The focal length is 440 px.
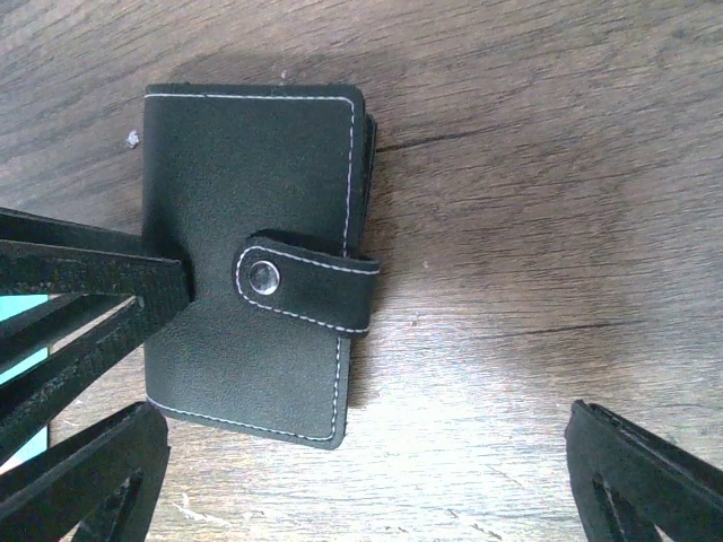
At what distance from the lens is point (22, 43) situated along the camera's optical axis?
166mm

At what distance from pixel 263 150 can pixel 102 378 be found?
128 mm

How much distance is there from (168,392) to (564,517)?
128 millimetres

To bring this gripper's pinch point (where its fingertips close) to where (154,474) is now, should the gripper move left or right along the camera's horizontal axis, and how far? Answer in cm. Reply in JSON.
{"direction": "left", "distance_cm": 4.4}

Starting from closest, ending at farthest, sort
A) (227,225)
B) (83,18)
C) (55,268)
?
(55,268) < (227,225) < (83,18)

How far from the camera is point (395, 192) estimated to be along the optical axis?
0.427 ft

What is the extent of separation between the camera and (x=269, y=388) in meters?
0.134

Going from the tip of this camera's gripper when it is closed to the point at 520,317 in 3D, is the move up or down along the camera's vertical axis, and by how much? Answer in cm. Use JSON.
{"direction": "up", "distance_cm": 2.1}

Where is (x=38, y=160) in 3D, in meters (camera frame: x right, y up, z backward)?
(-0.127, 0.044, -0.173)

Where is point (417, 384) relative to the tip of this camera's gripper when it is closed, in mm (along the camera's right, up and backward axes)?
(17, -1, -43)

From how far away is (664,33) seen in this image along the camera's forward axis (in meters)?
0.103

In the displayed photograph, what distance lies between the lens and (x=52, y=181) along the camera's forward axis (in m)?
0.173

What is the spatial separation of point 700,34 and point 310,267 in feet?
0.355

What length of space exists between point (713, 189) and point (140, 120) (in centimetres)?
17.3

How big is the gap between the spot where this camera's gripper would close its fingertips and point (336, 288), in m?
0.039

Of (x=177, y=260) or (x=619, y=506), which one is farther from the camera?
(x=177, y=260)

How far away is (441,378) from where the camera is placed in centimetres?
13.5

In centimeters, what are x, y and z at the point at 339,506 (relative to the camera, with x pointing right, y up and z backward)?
(-0.7, -8.3, -15.5)

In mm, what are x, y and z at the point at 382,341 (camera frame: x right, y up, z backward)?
(7, -22, -139)

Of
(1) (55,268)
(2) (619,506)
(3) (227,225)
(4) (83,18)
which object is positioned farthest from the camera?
(4) (83,18)

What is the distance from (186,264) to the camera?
0.134 metres

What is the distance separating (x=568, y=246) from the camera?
117 mm

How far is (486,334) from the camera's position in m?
0.128

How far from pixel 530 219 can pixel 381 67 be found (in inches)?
2.36

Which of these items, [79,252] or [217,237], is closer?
[79,252]

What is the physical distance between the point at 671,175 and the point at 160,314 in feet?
0.465

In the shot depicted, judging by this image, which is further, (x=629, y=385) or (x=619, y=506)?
(x=629, y=385)
